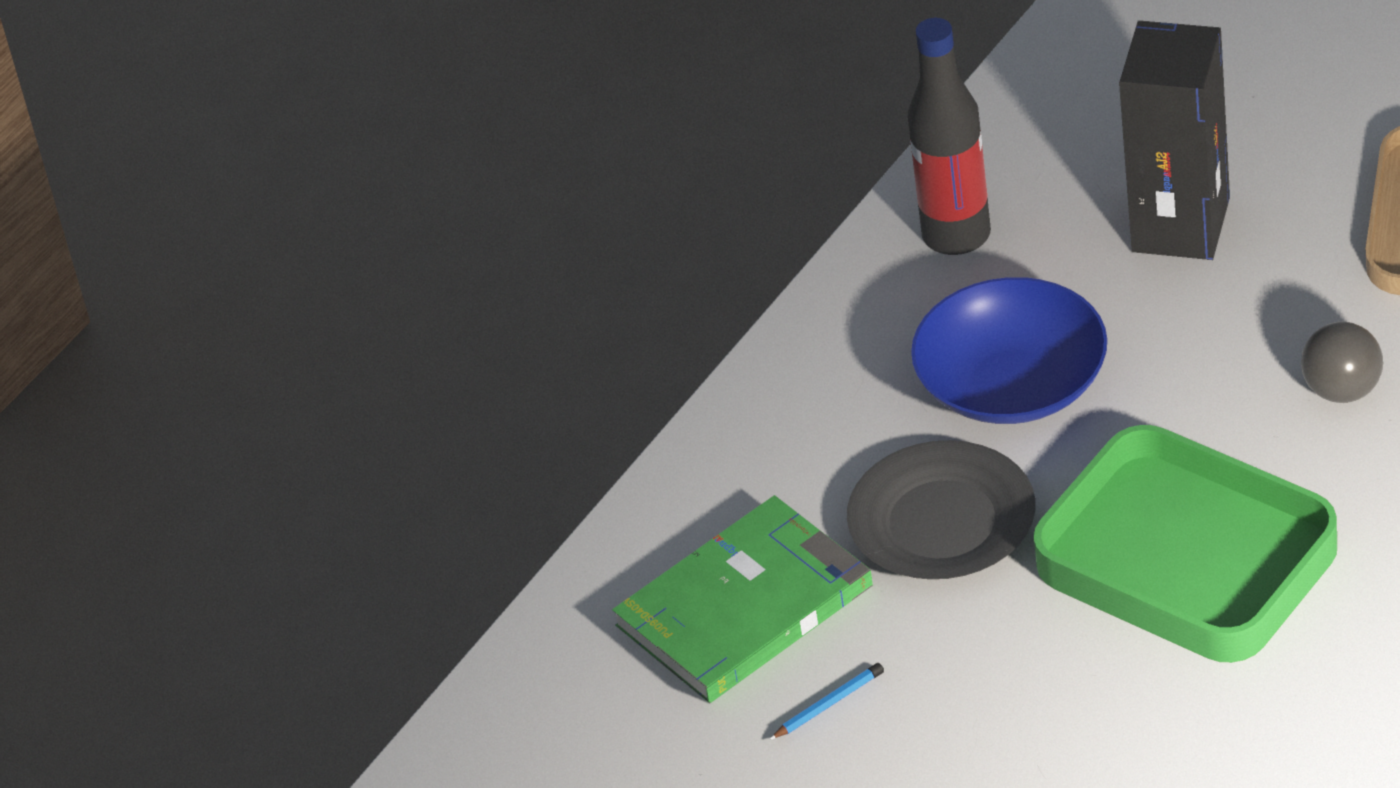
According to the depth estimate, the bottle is 13 feet from the camera.
